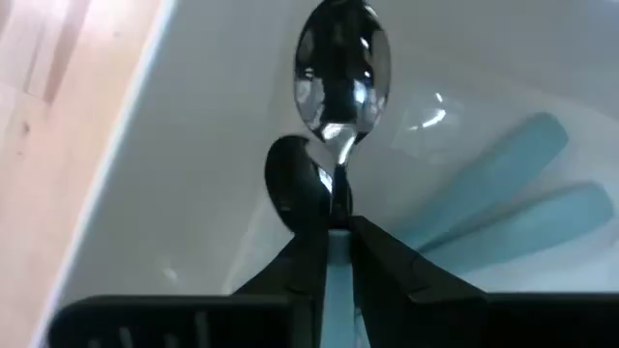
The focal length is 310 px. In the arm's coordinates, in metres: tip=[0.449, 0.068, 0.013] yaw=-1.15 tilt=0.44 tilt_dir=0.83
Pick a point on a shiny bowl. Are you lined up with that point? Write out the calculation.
Shiny bowl: pixel (342, 72)
Spot straight below the gripper: (344, 227)
Gap right in the picture ≈ 0.003 m
Gap up in the picture ≈ 0.050 m
Picture right, in the arm's axes = (cos(yaw), sin(yaw)) = (cos(-1.15), sin(-1.15)) = (0.408, -0.913)
Picture up, in the arm's axes = (-sin(yaw), cos(yaw)) = (0.913, 0.408)
Move = gap right × picture right + gap up × picture up = 0.003 × (0.408, -0.913) + 0.050 × (0.913, 0.408) = (0.047, 0.018) m
Goal = tip + move = (0.449, 0.068) + (0.047, 0.018) = (0.496, 0.086) m
Length of the move = √(0.047² + 0.018²) = 0.050 m
Lined up (within 0.02 m)? 0.050 ≥ 0.02, so no
